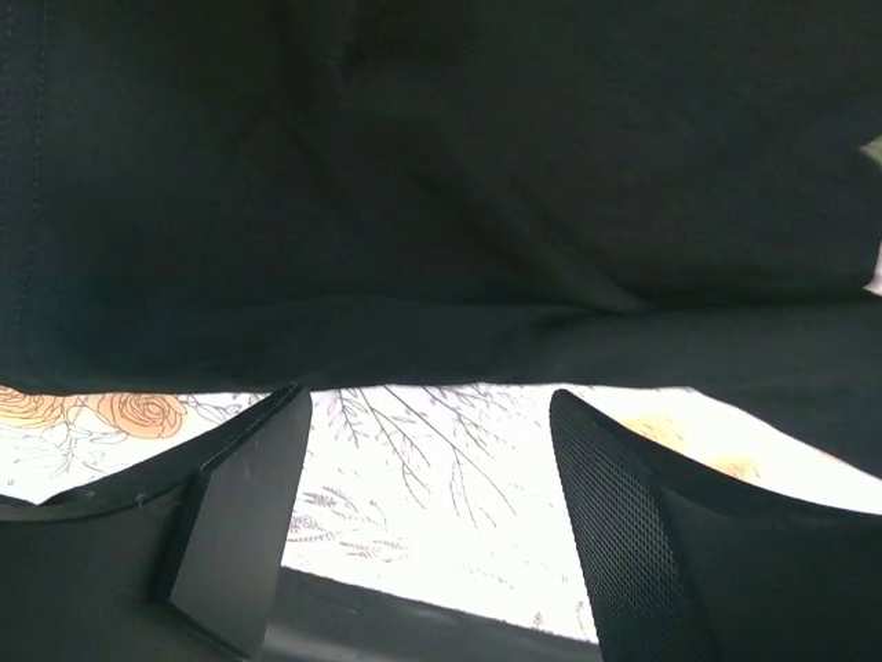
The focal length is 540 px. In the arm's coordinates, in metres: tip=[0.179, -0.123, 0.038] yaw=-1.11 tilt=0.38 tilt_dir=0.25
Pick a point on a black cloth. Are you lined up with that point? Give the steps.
Black cloth: pixel (265, 193)
Going straight down, the gripper lands at: (421, 365)
Offset right in the picture ≈ -0.041 m
Offset up in the picture ≈ 0.053 m
Picture right, in the arm's axes = (cos(yaw), sin(yaw)) = (cos(-1.11), sin(-1.11)) = (0.445, -0.896)
Picture up, in the arm's axes = (-sin(yaw), cos(yaw)) = (0.896, 0.445)
Move = offset right × picture right + offset up × picture up = -0.041 × (0.445, -0.896) + 0.053 × (0.896, 0.445) = (0.029, 0.060) m
Target = tip + move = (0.179, -0.123) + (0.029, 0.060) = (0.208, -0.063) m
Length of the move = √(0.029² + 0.060²) = 0.067 m
Lined up (within 0.02 m)? 0.067 ≥ 0.02, so no
